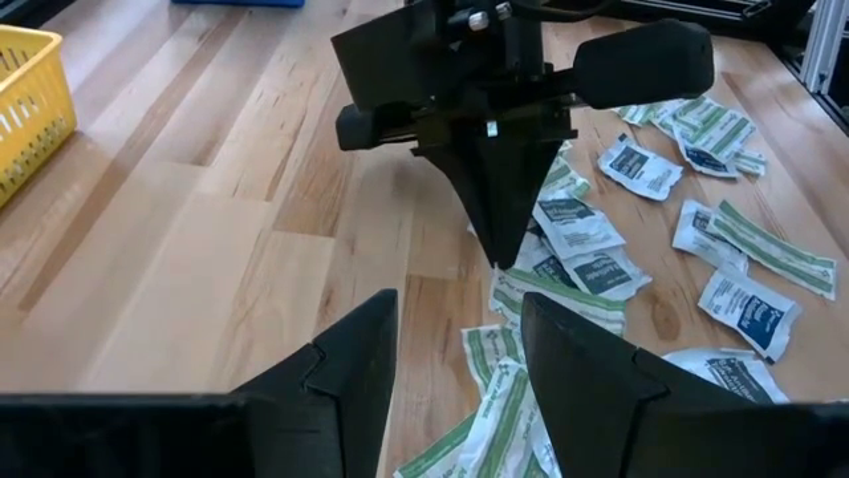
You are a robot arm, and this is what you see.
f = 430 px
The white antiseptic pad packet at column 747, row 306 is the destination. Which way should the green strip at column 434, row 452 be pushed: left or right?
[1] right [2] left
1
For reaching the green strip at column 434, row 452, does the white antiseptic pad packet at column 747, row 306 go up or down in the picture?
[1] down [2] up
1
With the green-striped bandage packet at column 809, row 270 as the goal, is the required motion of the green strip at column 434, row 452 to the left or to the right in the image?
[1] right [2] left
1
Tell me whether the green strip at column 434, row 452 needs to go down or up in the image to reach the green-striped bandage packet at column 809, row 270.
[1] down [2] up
2
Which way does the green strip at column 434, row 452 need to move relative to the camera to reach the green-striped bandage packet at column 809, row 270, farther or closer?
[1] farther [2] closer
1
